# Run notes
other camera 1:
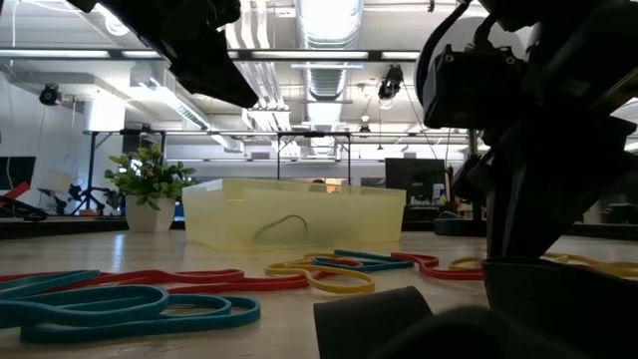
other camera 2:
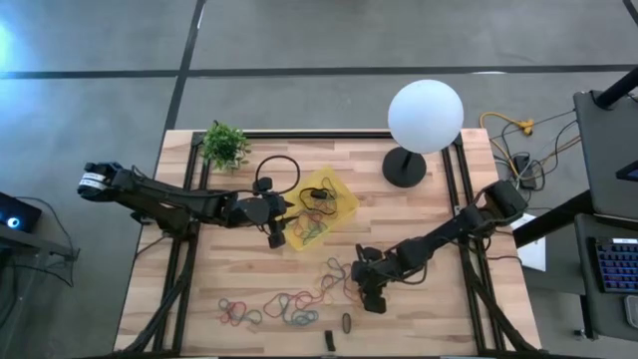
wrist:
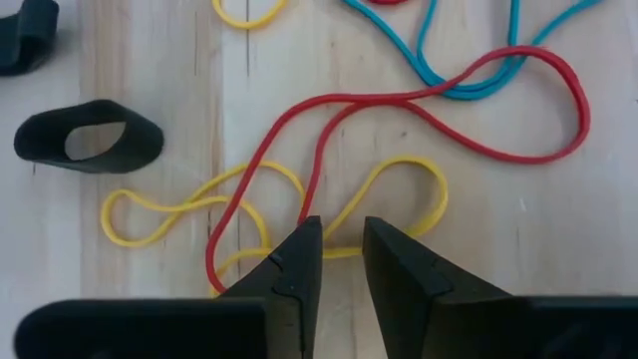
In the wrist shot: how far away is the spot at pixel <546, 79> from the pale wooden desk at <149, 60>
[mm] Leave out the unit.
146
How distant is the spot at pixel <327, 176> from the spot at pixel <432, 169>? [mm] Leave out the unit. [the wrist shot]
34
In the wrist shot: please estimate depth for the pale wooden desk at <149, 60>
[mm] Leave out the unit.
135
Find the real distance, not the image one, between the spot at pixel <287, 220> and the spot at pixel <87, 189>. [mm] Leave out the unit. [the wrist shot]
92
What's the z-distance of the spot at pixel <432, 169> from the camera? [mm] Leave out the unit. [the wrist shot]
103
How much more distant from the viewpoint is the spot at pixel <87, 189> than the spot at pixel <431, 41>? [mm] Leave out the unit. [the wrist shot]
31
